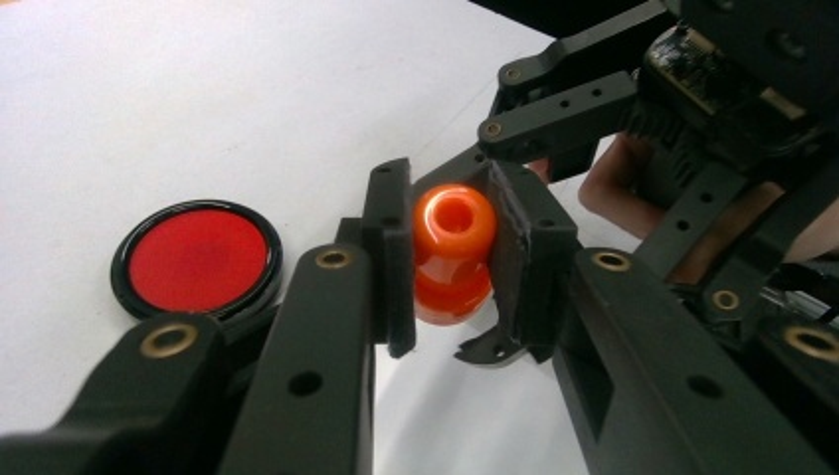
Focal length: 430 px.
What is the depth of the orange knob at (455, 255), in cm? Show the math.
Real size ≈ 3.6 cm
Edge pixels: (455, 185), (455, 321)
Apparent size = 321 - 185 = 136 px
Depth = focal length × real size / apparent size = 430 × 3.6 / 136 = 11.4 cm
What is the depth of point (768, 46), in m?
0.107
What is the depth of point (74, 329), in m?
0.170
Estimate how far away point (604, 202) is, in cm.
17.1
